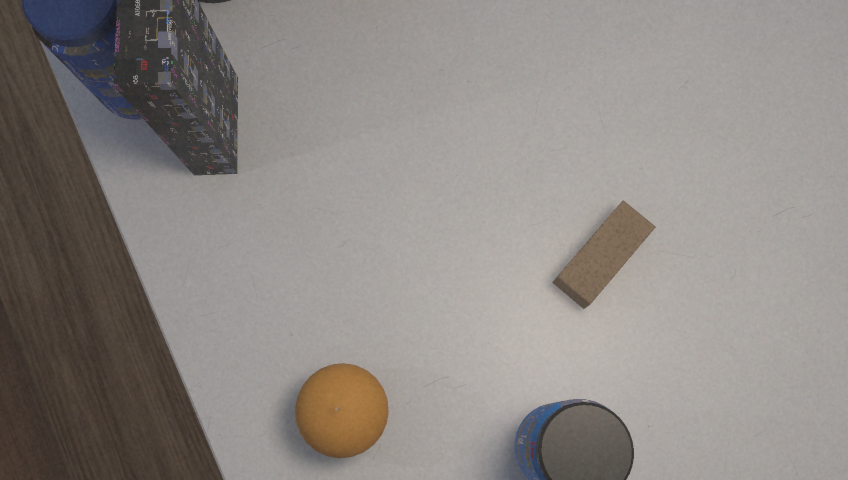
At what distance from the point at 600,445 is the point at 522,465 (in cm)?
9.8

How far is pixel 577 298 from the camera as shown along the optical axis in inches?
26.48

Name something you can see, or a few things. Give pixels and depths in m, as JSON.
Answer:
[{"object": "box", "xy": [179, 81], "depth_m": 0.539}]

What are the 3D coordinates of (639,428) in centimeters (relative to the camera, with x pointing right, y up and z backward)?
(16.7, -14.6, -66.7)

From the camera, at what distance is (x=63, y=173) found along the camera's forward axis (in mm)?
1385

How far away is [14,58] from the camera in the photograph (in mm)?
1427

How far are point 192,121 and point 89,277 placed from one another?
857mm

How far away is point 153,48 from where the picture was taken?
0.527m

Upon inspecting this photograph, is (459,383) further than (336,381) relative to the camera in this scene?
Yes

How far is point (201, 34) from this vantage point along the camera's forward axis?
0.603 meters

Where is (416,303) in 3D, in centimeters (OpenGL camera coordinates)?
(-0.6, -5.1, -68.7)

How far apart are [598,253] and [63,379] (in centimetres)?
96.5

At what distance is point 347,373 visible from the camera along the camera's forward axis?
0.622 m

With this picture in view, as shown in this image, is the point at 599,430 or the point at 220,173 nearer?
the point at 599,430

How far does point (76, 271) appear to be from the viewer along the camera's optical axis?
1.351m

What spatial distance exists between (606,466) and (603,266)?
0.175 meters

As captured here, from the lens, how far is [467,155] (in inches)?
28.09

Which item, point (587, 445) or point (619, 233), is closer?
point (587, 445)
